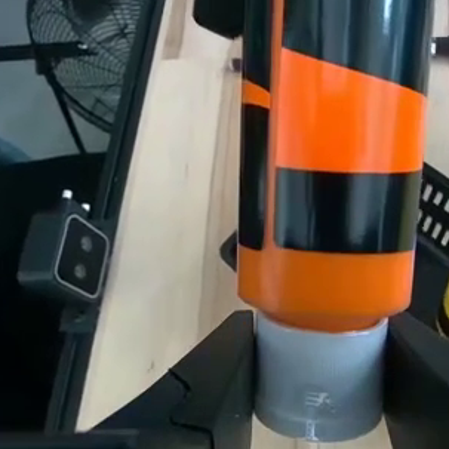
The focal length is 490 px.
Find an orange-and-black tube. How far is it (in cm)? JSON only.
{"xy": [335, 51], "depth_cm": 7.5}
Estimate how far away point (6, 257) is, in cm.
53.2
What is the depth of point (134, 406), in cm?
6.5
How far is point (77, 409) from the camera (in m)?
0.29
